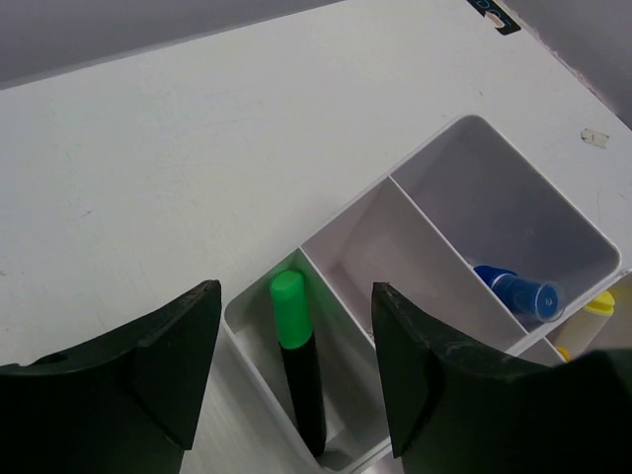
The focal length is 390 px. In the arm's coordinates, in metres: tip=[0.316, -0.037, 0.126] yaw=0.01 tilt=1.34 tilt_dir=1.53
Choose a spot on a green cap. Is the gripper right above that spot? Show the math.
Green cap: at (288, 295)
Going straight down, the gripper lands at: (277, 318)
Offset right in the picture ≈ 0.004 m
Offset up in the picture ≈ 0.009 m
Picture right, in the arm's axes = (cos(yaw), sin(yaw)) = (cos(0.01), sin(0.01)) = (1.000, 0.010)
Picture up, in the arm's axes = (-sin(yaw), cos(yaw)) = (-0.010, 1.000)
Move = offset right × picture right + offset up × picture up = 0.004 × (1.000, 0.010) + 0.009 × (-0.010, 1.000) = (0.004, 0.009) m
New position = tip + move = (0.316, -0.037) + (0.004, 0.009) = (0.320, -0.028) m
Distance to move = √(0.004² + 0.009²) = 0.010 m
Lined up (within 0.02 m)? 0.010 < 0.02, so yes
